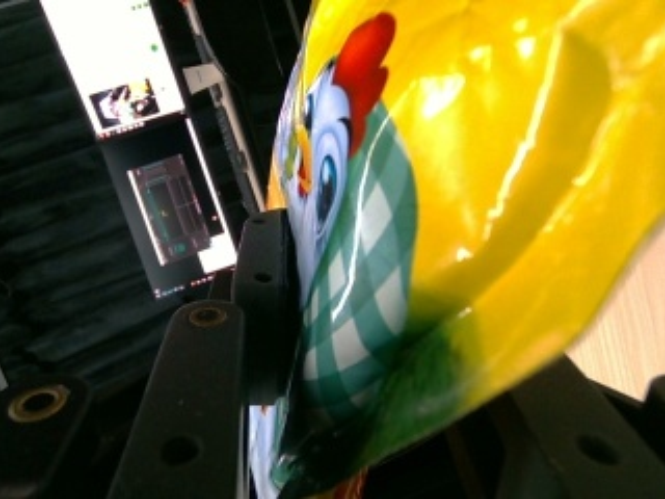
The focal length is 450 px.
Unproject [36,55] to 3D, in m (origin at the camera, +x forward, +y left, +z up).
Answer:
(2.177, 1.510, 0.992)

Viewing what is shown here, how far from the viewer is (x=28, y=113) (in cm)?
221.0

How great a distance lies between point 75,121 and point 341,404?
263.9 cm

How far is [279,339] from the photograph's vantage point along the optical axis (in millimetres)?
85

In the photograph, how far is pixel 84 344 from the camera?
2446mm

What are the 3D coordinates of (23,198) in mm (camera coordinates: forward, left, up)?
(2273, 1644, 272)

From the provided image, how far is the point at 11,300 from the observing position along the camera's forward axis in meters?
2.34

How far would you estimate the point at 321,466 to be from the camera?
0.252 feet

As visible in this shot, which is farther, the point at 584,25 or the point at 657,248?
the point at 657,248

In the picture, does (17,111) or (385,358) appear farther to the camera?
(17,111)

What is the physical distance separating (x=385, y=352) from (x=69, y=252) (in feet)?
8.87

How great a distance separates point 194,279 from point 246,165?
652 millimetres

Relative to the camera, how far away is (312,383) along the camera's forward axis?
74 millimetres

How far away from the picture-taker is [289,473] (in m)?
0.08

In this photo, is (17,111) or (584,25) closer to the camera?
(584,25)

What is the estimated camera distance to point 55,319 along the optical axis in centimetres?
239.9

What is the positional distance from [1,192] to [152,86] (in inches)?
48.00

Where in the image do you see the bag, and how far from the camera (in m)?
[501, 156], 0.049 m
